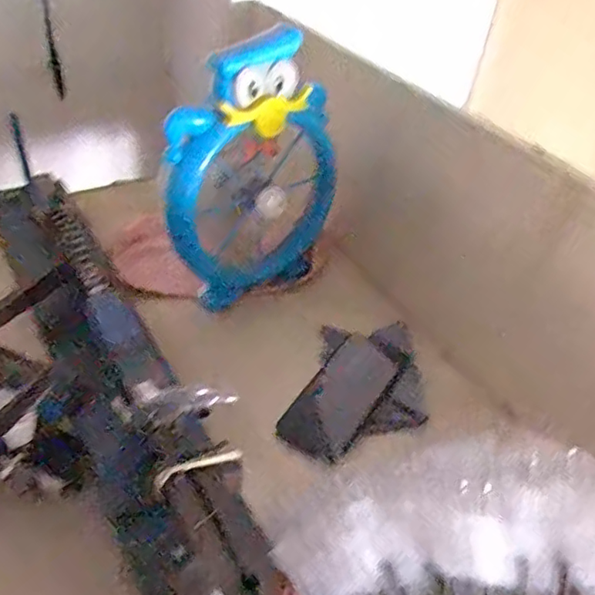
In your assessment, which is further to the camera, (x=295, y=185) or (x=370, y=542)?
(x=295, y=185)

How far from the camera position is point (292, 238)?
2.495 ft

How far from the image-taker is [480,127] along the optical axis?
586 mm

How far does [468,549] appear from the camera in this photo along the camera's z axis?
374 millimetres

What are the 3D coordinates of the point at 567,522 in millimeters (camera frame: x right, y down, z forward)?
(167, 139, 357)

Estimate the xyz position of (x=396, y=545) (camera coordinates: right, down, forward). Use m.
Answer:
(0.067, 0.169, 0.393)

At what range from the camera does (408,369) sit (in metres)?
0.644

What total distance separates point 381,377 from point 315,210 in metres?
0.243

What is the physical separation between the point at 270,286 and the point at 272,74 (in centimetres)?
27.8

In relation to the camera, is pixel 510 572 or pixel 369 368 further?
pixel 369 368

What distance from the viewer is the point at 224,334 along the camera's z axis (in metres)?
0.768

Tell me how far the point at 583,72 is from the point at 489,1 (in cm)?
107.9

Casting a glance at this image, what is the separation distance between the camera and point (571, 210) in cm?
53.7

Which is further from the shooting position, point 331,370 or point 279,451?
point 331,370

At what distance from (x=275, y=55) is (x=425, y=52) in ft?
3.136

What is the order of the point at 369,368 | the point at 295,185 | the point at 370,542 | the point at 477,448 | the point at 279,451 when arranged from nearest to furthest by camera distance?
the point at 370,542 < the point at 477,448 < the point at 279,451 < the point at 369,368 < the point at 295,185

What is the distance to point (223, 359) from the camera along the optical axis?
2.512ft

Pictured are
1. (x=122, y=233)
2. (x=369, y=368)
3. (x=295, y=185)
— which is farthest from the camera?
(x=122, y=233)

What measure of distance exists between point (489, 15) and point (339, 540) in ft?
4.751

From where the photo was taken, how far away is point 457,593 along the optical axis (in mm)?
376

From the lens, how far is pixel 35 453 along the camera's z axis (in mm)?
505

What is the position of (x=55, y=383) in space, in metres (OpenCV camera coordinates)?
(-0.204, 0.072, 0.484)

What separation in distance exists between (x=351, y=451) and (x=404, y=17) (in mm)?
1100
